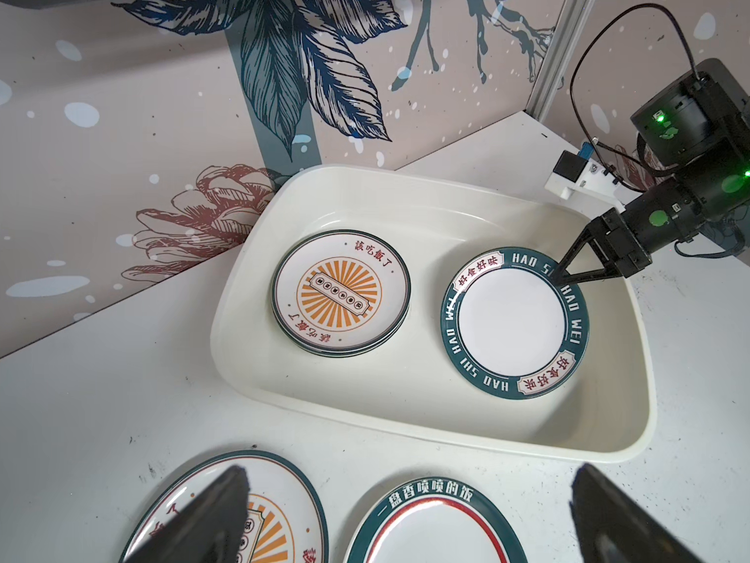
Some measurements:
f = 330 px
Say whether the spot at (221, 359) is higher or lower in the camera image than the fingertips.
In the camera image, the spot at (221, 359) appears higher than the fingertips.
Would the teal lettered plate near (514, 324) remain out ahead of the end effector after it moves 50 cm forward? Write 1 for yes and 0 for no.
0
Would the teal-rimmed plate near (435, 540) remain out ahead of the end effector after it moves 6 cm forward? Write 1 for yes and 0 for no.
1
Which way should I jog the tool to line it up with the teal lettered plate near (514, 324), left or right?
From what I can see, right.
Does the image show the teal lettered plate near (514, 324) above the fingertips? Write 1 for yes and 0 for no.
1.
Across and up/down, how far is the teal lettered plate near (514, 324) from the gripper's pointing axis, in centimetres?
Move the gripper 14.8 cm right and 15.3 cm down.
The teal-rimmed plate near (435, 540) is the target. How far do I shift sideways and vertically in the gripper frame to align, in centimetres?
In the gripper's own frame, pointing the fingers straight at the teal-rimmed plate near (435, 540) calls for a shift of 2.8 cm right and 26.6 cm down.
